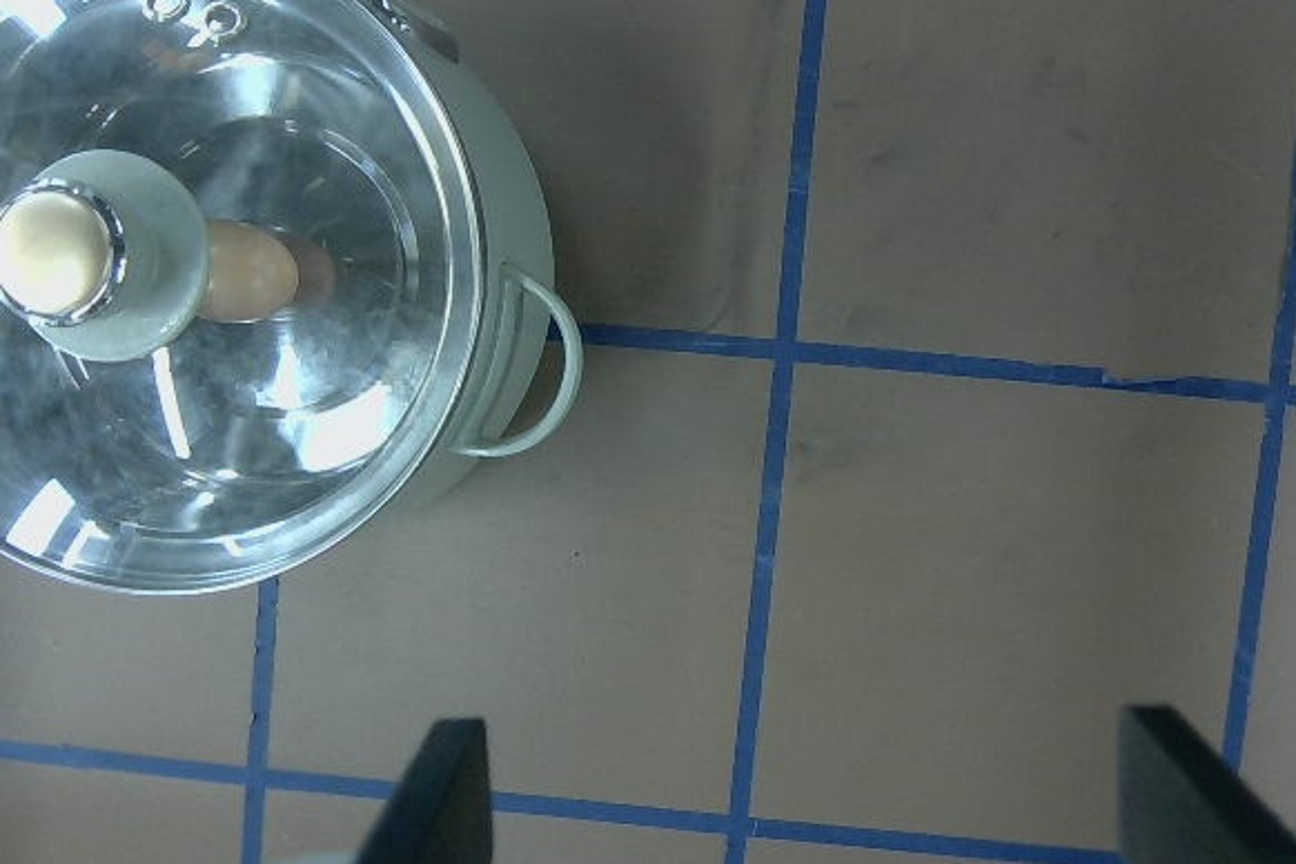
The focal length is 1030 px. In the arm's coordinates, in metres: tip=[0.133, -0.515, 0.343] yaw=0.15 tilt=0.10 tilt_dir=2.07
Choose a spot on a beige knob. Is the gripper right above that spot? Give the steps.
Beige knob: pixel (56, 254)
Going straight down, the gripper lands at: (768, 471)
Error right in the picture ≈ -0.212 m
Error up in the picture ≈ 0.092 m
Picture right, in the arm's axes = (cos(yaw), sin(yaw)) = (cos(0.15), sin(0.15)) = (0.989, 0.149)
Picture up, in the arm's axes = (-sin(yaw), cos(yaw)) = (-0.149, 0.989)
Move = error right × picture right + error up × picture up = -0.212 × (0.989, 0.149) + 0.092 × (-0.149, 0.989) = (-0.223, 0.059) m
Goal = tip + move = (0.133, -0.515) + (-0.223, 0.059) = (-0.090, -0.456) m
Length of the move = √((-0.223)² + 0.059²) = 0.231 m
Lined up (within 0.02 m)? 0.231 ≥ 0.02, so no
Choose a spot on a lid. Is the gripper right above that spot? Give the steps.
Lid: pixel (239, 230)
Going straight down, the gripper lands at: (768, 471)
Error right in the picture ≈ -0.217 m
Error up in the picture ≈ 0.113 m
Picture right, in the arm's axes = (cos(yaw), sin(yaw)) = (cos(0.15), sin(0.15)) = (0.989, 0.149)
Picture up, in the arm's axes = (-sin(yaw), cos(yaw)) = (-0.149, 0.989)
Move = error right × picture right + error up × picture up = -0.217 × (0.989, 0.149) + 0.113 × (-0.149, 0.989) = (-0.231, 0.079) m
Goal = tip + move = (0.133, -0.515) + (-0.231, 0.079) = (-0.098, -0.436) m
Length of the move = √((-0.231)² + 0.079²) = 0.244 m
Lined up (within 0.02 m)? 0.244 ≥ 0.02, so no
